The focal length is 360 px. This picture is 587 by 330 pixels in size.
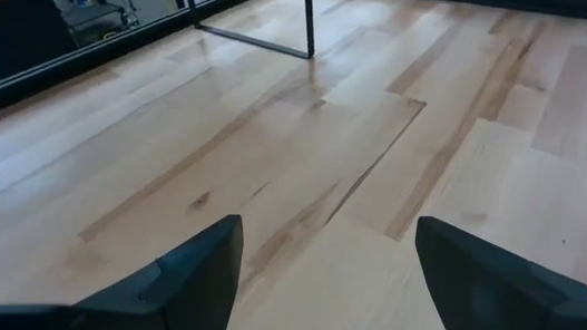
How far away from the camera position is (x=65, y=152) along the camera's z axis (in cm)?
31.1

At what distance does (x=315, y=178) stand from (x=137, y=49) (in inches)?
13.37

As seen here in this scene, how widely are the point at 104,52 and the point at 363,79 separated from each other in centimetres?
31.8

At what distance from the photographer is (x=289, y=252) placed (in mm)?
216

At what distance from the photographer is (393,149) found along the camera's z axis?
0.281m

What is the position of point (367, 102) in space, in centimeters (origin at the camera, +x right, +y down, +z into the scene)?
(6.8, -5.8, 33.5)

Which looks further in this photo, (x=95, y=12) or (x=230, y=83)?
(x=95, y=12)

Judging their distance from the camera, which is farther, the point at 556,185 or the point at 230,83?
the point at 230,83

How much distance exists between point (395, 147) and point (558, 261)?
0.420 feet

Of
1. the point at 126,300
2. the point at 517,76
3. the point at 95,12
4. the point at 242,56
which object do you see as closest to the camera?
the point at 126,300

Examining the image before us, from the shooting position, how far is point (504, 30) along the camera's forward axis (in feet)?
1.409

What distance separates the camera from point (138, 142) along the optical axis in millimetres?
314

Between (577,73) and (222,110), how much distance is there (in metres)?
0.346

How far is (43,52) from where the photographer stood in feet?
7.104

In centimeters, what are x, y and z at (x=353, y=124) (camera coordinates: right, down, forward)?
(5.2, -3.5, 31.1)

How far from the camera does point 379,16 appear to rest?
495 mm

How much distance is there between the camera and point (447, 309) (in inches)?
3.44

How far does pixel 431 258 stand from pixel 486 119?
0.816 feet

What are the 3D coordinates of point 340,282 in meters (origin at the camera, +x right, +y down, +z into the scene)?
(0.026, 0.065, 0.198)

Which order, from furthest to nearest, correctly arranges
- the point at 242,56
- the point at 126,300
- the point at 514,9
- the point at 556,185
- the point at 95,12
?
1. the point at 95,12
2. the point at 514,9
3. the point at 242,56
4. the point at 556,185
5. the point at 126,300

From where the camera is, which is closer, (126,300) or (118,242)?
(126,300)

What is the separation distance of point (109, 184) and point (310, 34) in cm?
25.2

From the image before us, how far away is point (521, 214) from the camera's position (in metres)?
0.224
